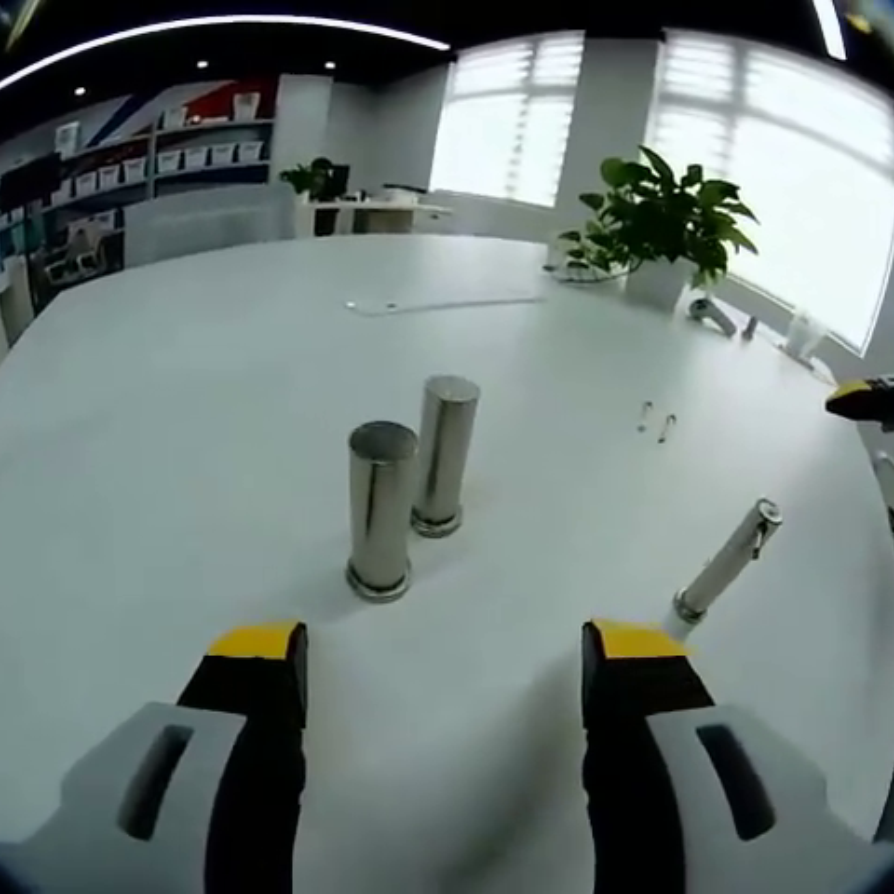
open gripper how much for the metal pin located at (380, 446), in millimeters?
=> 18
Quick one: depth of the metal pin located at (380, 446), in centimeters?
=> 10.6
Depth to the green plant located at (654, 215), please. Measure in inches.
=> 24.1
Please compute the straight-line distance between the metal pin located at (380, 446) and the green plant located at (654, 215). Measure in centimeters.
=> 84.0
